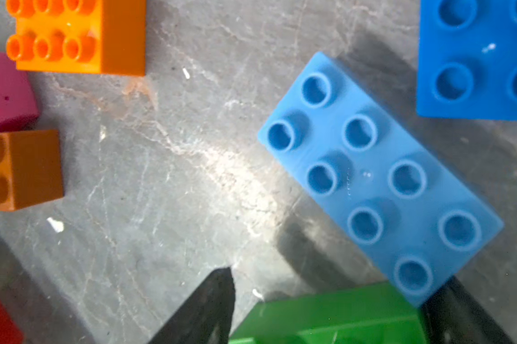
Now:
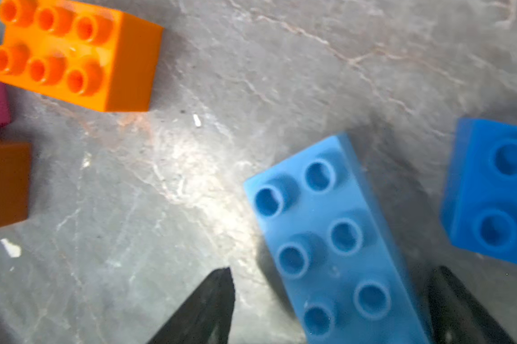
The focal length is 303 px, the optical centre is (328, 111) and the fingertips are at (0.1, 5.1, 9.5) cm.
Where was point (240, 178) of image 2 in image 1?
[230, 117]
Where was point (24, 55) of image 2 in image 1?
[32, 39]
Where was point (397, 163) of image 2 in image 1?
[369, 67]
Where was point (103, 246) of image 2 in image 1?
[127, 207]
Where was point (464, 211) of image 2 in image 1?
[422, 76]
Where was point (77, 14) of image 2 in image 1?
out of view
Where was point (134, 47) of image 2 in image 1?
[120, 13]
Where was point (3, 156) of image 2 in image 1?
[35, 140]
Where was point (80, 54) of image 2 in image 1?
[75, 27]
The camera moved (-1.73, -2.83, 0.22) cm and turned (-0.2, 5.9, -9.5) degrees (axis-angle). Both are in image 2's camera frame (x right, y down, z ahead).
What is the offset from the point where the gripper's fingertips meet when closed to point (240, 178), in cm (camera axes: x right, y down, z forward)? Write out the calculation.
Match in image 1: (230, 117)
Lens distortion: small
Without the rotation = (230, 117) rotated by (0.2, -5.9, 9.5) degrees = (195, 97)
Parallax in y = 97 - 178 = -81 px
Pixels from centre = 97 - 111 = -14 px
Depth = (focal length · move down - pixels from centre · move ahead) / parallax = (303 · (-2.83) - (-14) · 0.22) / (-81) = (-857.49 - (-3.08)) / (-81) = -854.41 / (-81) = 10.5 cm
Right of the camera = (x - centre x) · depth / focal length = (240 - 328) · 10.5 / 303 = -3.0 cm
Down from the camera = (y - centre y) · depth / focal length = (178 - 111) · 10.5 / 303 = 2.3 cm
From the fingertips = (right, down, depth) - fingertips = (-3.0, 2.3, 10.5) - (0.1, 5.1, 9.5) = (-3.1, -2.8, 1.0) cm
Is that point where the fingertips would close? no
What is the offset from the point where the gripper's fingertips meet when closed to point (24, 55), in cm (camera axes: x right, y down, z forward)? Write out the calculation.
Match in image 1: (32, 39)
Lens distortion: small
Without the rotation = (32, 39) rotated by (0.2, -5.9, 9.5) degrees = (-17, -27)
Parallax in y = -27 - 55 = -82 px
Pixels from centre = -27 - 111 = -138 px
Depth = (focal length · move down - pixels from centre · move ahead) / parallax = (303 · (-2.83) - (-138) · 0.22) / (-82) = (-857.49 - (-30.36)) / (-82) = -827.13 / (-82) = 10.1 cm
Right of the camera ≈ -10.2 cm
Down from the camera ≈ -1.7 cm
From the fingertips = (right, down, depth) - fingertips = (-10.2, -1.7, 10.1) - (0.1, 5.1, 9.5) = (-10.3, -6.8, 0.6) cm
Is that point where the fingertips would close? no
